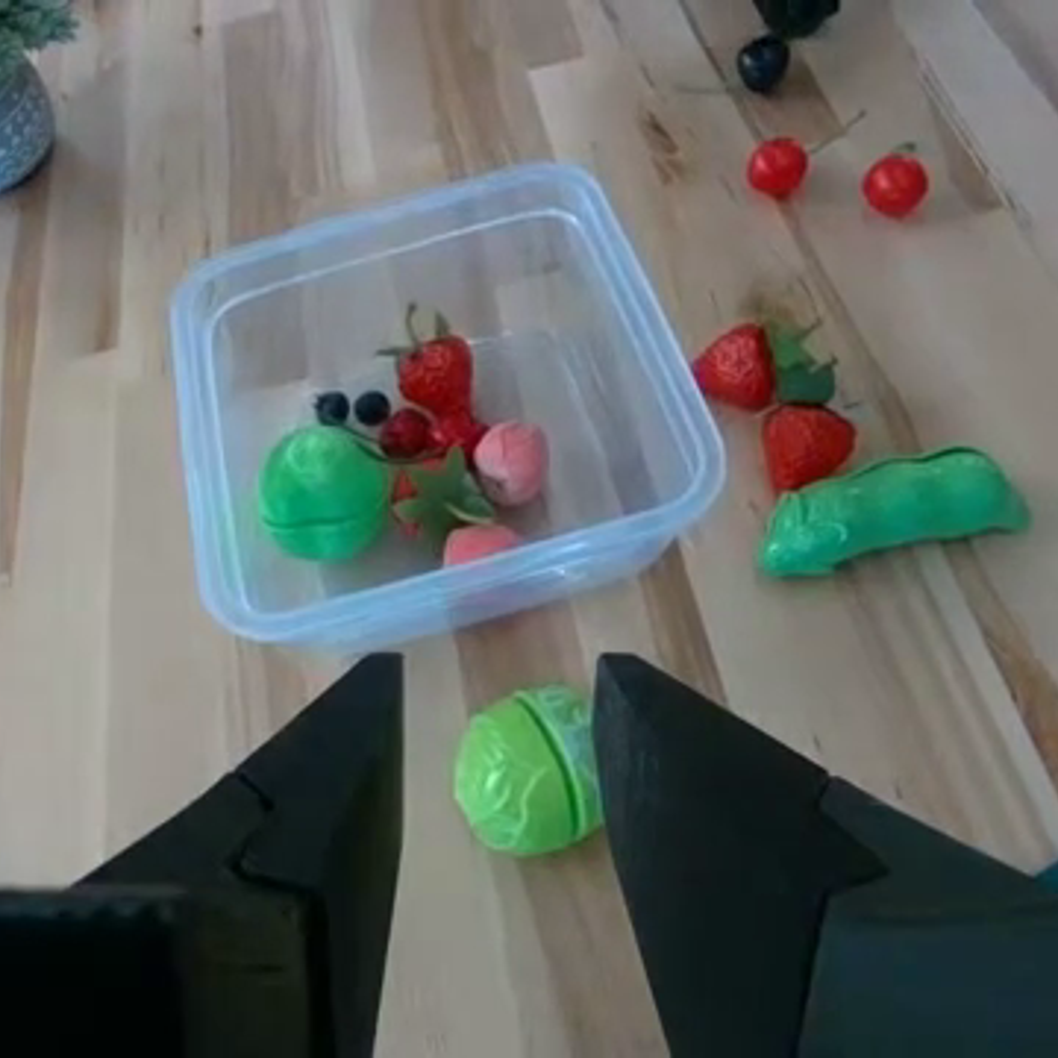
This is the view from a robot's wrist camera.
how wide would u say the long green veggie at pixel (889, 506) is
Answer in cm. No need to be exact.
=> 3 cm
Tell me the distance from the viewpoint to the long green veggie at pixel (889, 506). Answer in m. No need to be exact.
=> 0.32 m
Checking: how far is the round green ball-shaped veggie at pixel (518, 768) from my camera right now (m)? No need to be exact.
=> 0.29 m
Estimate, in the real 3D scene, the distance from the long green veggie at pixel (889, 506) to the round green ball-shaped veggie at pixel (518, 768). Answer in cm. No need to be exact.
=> 16 cm
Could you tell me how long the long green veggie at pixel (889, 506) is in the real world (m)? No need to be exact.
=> 0.09 m
